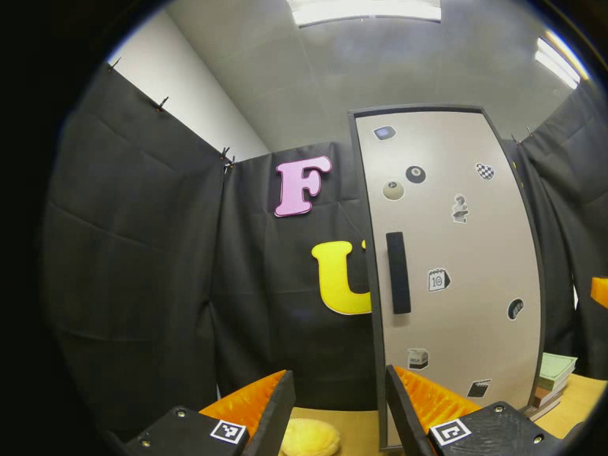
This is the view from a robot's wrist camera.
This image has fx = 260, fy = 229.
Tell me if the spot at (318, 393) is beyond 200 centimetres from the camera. no
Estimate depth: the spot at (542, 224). ~65.1 centimetres
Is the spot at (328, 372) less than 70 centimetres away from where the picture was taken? no
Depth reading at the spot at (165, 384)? ~73.6 centimetres
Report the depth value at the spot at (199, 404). ~81.7 centimetres
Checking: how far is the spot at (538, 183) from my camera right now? ~70.0 centimetres
